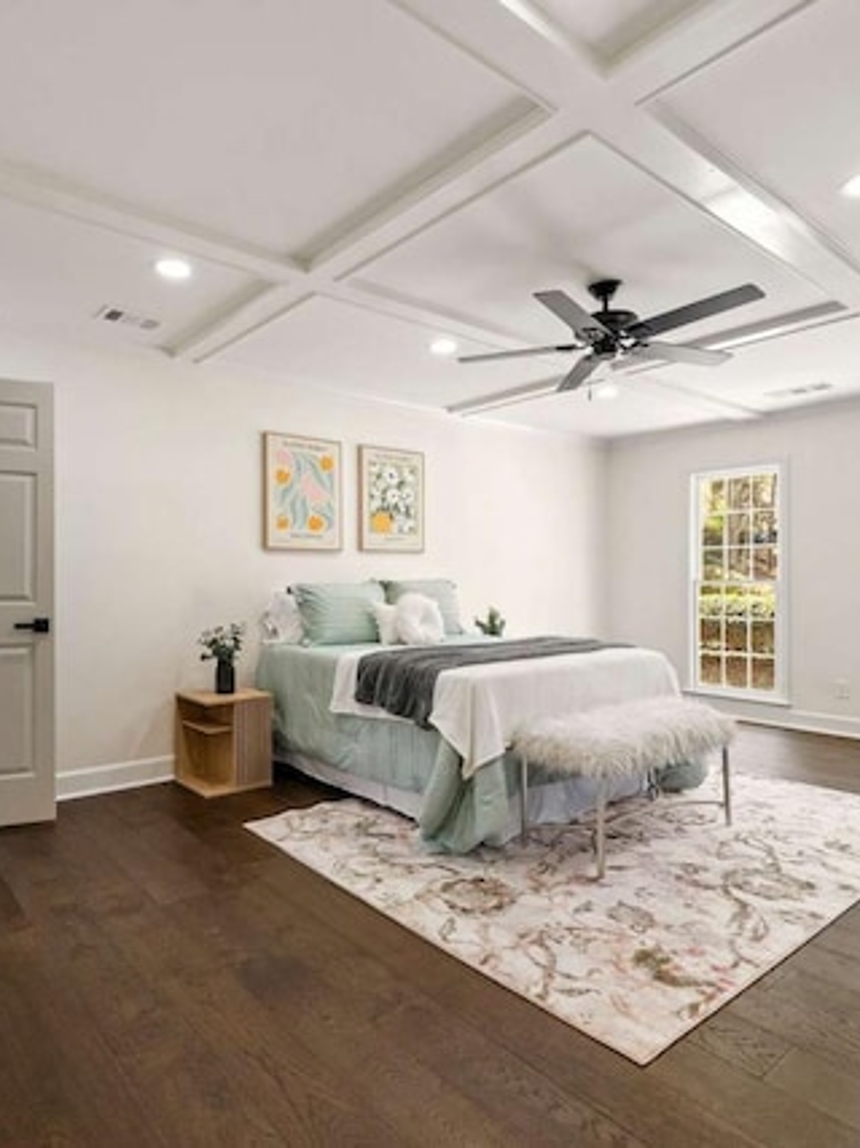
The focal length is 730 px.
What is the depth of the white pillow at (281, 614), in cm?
475.0
